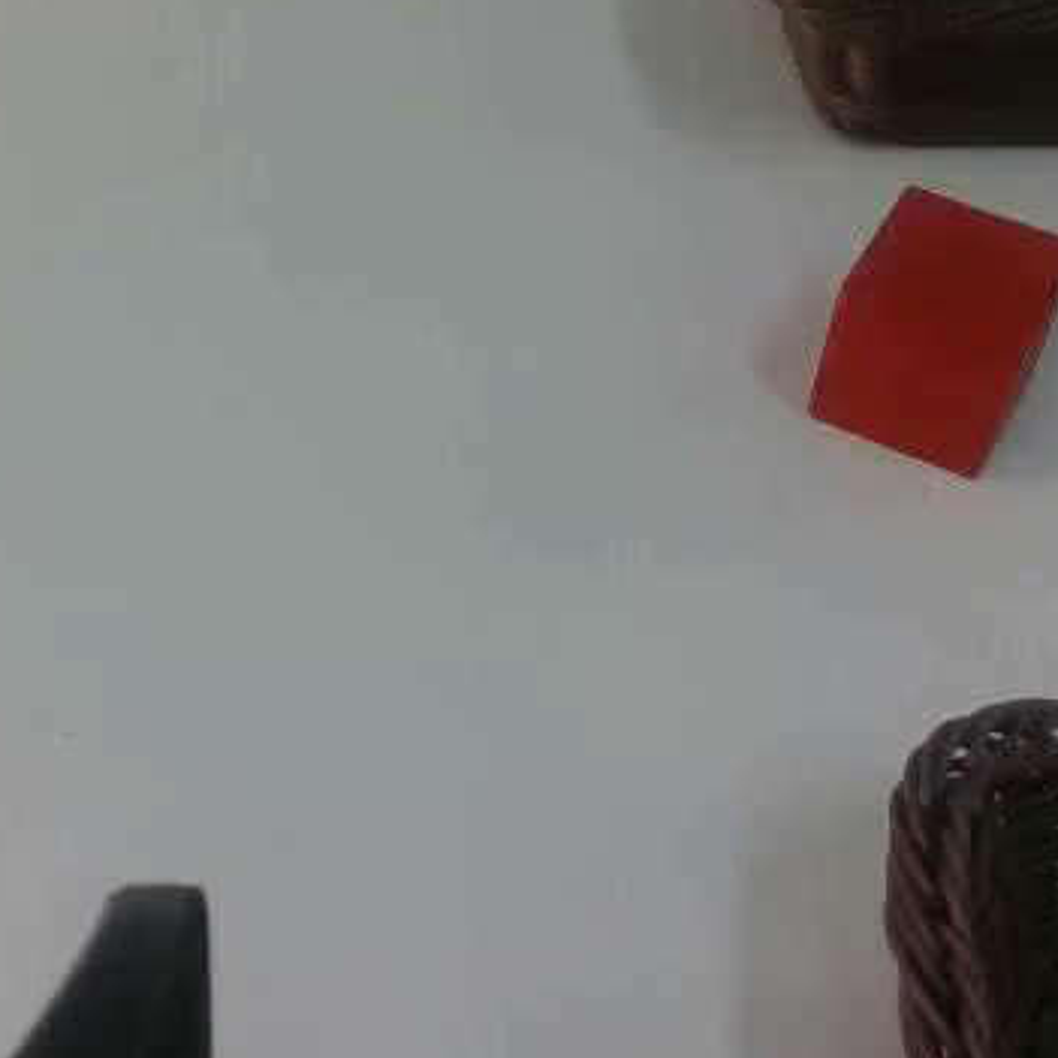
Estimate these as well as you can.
<question>Is the red cube near (947, 302) neither left of the centre nor in the exact middle of the photo?</question>
<answer>yes</answer>
<question>Rotate the picture 90 degrees anticlockwise: which edge, top or bottom, is the red cube near (947, 302) now closer to?</question>
<answer>top</answer>
